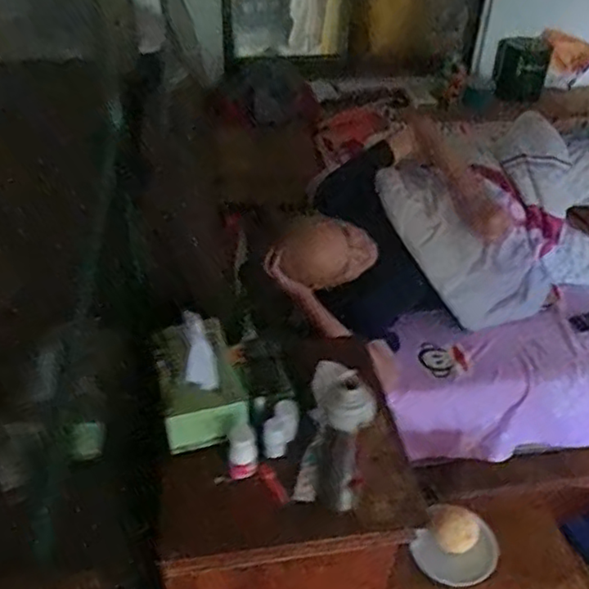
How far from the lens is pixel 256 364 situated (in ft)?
3.641

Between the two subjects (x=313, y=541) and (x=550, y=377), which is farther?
(x=550, y=377)

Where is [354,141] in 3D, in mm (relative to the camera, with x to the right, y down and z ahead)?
(225, -574, 2330)

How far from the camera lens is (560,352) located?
1541 millimetres

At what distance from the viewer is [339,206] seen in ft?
5.239

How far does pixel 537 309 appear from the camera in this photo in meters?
1.620

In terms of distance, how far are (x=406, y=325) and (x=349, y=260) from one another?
0.913 feet

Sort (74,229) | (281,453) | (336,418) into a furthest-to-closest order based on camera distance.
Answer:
(74,229), (281,453), (336,418)

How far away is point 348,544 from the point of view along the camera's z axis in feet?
2.950

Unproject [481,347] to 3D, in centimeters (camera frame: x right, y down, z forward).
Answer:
(46.7, 13.2, 155.5)

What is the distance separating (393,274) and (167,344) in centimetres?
72.0

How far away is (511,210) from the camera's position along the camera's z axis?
1.613m

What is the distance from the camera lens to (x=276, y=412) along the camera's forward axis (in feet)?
3.240

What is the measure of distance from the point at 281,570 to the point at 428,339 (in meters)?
0.809

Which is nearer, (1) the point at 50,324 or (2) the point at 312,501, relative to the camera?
(2) the point at 312,501

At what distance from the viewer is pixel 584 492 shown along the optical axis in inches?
70.13

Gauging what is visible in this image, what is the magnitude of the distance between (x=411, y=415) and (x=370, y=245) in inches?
15.68

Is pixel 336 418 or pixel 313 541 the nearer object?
pixel 336 418

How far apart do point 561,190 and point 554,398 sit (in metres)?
0.592

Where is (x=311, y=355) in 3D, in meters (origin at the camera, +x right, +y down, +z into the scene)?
(0.031, 0.112, 1.143)

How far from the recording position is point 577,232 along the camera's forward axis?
176.1cm

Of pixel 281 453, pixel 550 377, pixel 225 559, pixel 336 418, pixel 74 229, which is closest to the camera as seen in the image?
pixel 336 418

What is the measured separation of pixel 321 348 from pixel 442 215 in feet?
2.009
